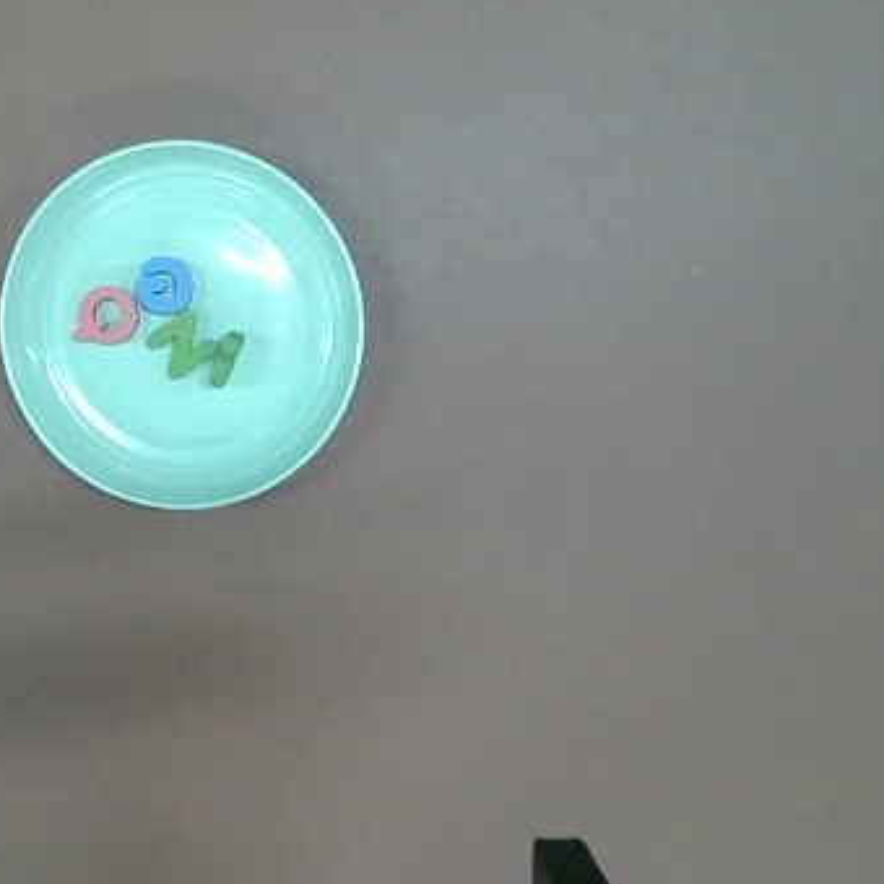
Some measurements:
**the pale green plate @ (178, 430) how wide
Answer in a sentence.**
The breadth of the pale green plate @ (178, 430) is about 19.8 centimeters.

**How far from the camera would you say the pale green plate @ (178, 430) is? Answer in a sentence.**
The estimated depth of the pale green plate @ (178, 430) from the camera is 57.4 centimeters.

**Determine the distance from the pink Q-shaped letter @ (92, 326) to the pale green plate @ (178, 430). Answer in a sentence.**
A string stretched from the pink Q-shaped letter @ (92, 326) to the pale green plate @ (178, 430) would measure 7.5 centimeters.

